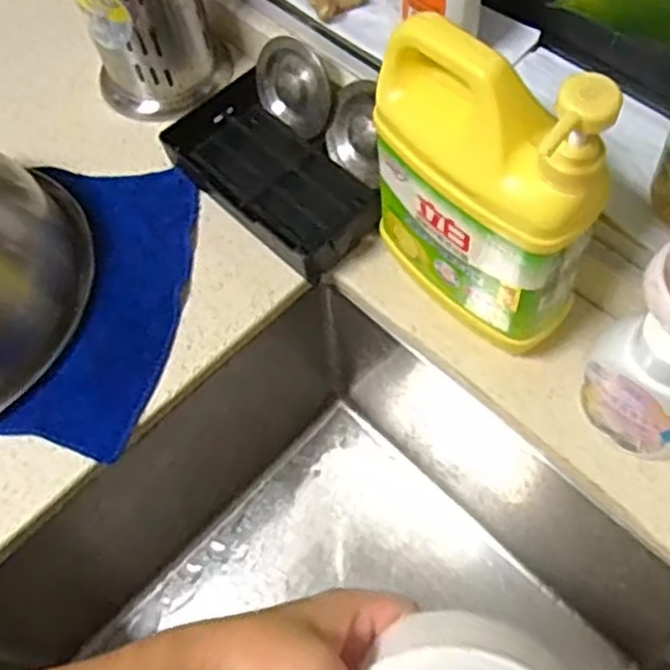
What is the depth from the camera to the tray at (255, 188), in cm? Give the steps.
Edges: (199, 105), (350, 252)
Physical size across the line of sight ~ 17.1 cm
Size in pixels = sqrt((350 - 199)**2 + (252 - 105)**2) = 211 px
Focal length ~ 790 px
Distance from the camera = focal length * physical size / size in pixels = 790 * 17.1 / 211 = 64.0 cm
